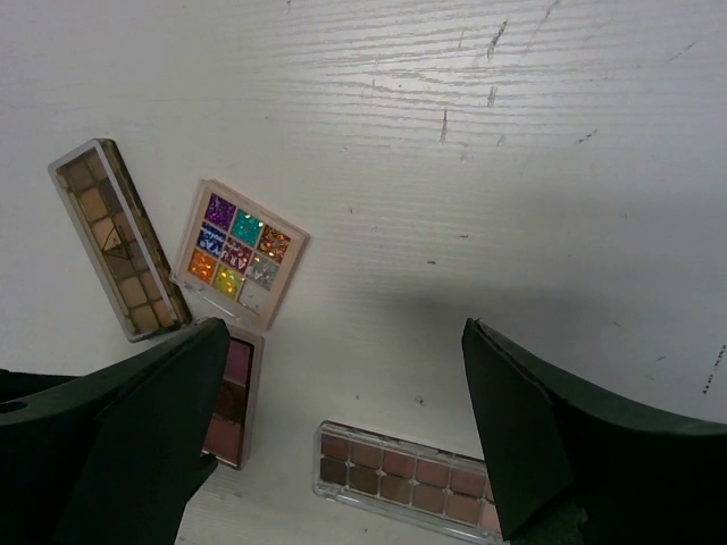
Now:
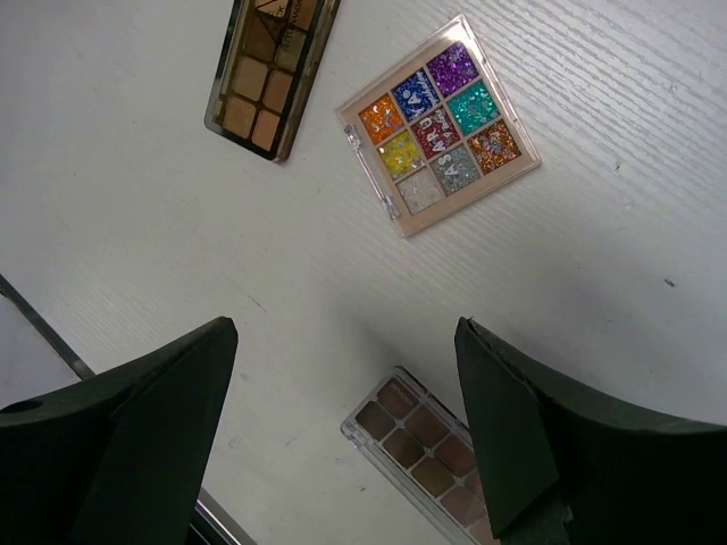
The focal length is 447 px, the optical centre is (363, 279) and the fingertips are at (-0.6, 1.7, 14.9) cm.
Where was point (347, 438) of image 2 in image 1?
[323, 497]
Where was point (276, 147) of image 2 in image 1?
[178, 317]
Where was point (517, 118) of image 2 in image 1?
[274, 218]
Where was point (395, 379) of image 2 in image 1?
[324, 434]
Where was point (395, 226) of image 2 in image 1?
[254, 328]
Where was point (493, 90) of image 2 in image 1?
[250, 210]
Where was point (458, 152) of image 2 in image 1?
[256, 260]
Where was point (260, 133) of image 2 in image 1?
[163, 317]
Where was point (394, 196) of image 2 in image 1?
[241, 309]
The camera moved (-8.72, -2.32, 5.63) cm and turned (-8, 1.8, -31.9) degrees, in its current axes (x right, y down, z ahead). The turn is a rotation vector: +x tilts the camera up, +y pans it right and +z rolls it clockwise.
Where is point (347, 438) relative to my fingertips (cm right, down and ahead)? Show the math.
Match in image 1: (323, 497)
Lens distortion: small
Without the rotation = (323, 497) rotated by (8, -1.8, 31.9) degrees = (224, 374)
Disparity in x = 224 − 347 = -123 px
Pixels from centre = 224 − 363 = -139 px
Depth = (focal length × move right − pixels from centre × move ahead) ÷ disparity = (447 × (-8.72) − (-139) × 5.63) ÷ (-123) = (-3897.84 − (-782.57)) ÷ (-123) = -3115.27 ÷ (-123) = 25.3 cm
Right of the camera = (x − centre x) × depth ÷ focal length = (347 − 363) × 25.3 ÷ 447 = -0.9 cm
Down from the camera = (y − centre y) × depth ÷ focal length = (438 − 279) × 25.3 ÷ 447 = 9.0 cm
From the fingertips = (right, down, depth) − fingertips = (-0.9, 9.0, 25.3) − (-0.6, 1.7, 14.9) = (-0.3, 7.3, 10.4) cm
Between the fingers? no
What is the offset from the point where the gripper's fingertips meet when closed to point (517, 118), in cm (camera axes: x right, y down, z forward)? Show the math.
Match in image 1: (274, 218)
Lens distortion: small
Without the rotation = (274, 218) rotated by (8, -1.8, 31.9) degrees = (322, 112)
Disparity in x = 322 − 517 = -195 px
Pixels from centre = 322 − 363 = -41 px
Depth = (focal length × move right − pixels from centre × move ahead) ÷ disparity = (447 × (-8.72) − (-41) × 5.63) ÷ (-195) = (-3897.84 − (-230.83)) ÷ (-195) = -3667.01 ÷ (-195) = 18.8 cm
Right of the camera = (x − centre x) × depth ÷ focal length = (517 − 363) × 18.8 ÷ 447 = 6.5 cm
Down from the camera = (y − centre y) × depth ÷ focal length = (118 − 279) × 18.8 ÷ 447 = -6.8 cm
From the fingertips = (right, down, depth) − fingertips = (6.5, -6.8, 18.8) − (-0.6, 1.7, 14.9) = (7.1, -8.5, 3.9) cm
Between the fingers? no
